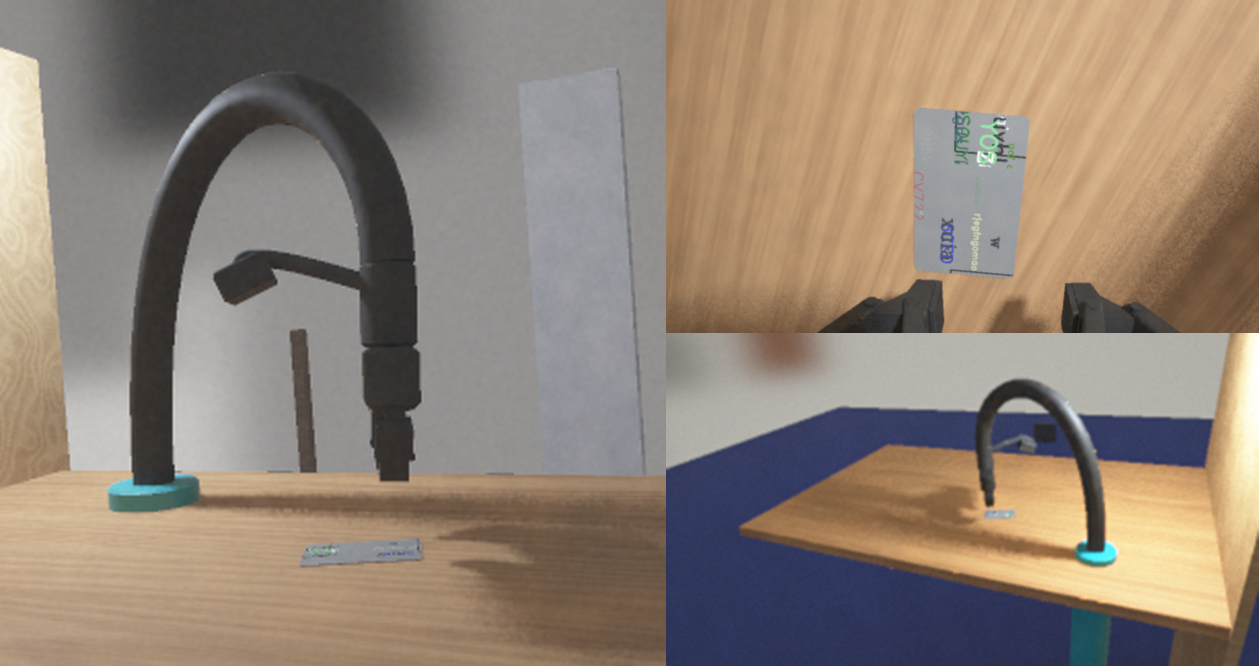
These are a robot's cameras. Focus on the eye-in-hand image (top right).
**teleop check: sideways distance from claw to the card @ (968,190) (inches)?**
0.7 inches to the left.

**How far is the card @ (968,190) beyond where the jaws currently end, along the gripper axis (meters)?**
0.053 meters.

